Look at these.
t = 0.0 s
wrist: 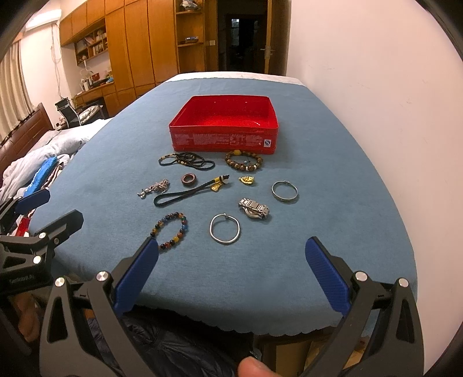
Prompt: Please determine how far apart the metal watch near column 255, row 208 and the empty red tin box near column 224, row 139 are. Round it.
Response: 18cm.

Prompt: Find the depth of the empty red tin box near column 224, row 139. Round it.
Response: 37cm.

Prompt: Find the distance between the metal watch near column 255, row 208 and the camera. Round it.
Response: 27cm.

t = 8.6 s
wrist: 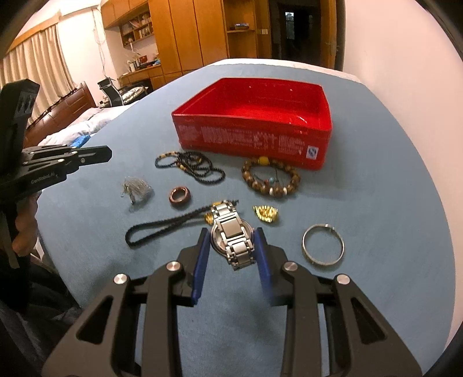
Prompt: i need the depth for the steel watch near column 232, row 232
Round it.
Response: 11cm.

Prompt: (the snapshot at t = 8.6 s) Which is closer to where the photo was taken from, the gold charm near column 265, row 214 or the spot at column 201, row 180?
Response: The gold charm near column 265, row 214.

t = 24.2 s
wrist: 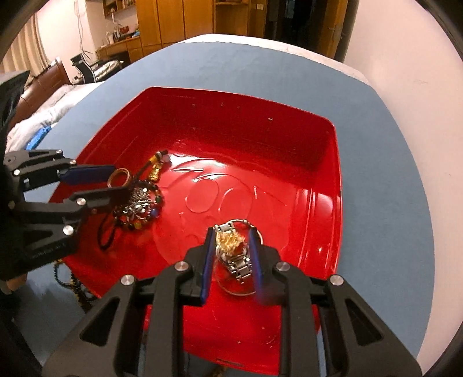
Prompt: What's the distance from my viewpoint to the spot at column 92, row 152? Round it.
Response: 15cm.

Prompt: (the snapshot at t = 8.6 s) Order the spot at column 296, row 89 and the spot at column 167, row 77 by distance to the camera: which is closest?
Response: The spot at column 296, row 89.

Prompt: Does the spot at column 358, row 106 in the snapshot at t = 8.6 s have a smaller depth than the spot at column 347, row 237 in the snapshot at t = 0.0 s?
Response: Nope.

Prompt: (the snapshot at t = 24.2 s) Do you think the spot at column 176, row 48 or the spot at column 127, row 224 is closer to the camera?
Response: The spot at column 127, row 224.

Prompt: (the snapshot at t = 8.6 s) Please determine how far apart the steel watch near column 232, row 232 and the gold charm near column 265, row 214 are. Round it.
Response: 9cm.

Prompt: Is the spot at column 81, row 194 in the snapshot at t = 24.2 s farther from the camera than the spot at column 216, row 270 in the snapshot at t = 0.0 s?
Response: Nope.

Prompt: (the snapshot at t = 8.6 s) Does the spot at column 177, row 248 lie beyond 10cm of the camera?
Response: Yep.

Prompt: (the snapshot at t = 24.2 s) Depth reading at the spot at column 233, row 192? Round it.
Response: 19cm.

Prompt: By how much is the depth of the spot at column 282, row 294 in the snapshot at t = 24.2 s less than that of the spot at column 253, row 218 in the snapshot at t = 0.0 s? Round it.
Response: 21cm.

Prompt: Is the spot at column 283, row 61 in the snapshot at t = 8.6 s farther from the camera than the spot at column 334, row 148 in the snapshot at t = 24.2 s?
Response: Yep.

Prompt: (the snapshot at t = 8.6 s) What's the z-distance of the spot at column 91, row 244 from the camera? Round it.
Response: 18cm.

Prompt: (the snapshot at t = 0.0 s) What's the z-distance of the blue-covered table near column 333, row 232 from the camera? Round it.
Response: 25cm.

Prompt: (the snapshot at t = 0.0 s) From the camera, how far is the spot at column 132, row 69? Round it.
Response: 175cm.

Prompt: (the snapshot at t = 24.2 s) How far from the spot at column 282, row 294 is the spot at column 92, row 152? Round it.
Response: 22cm.

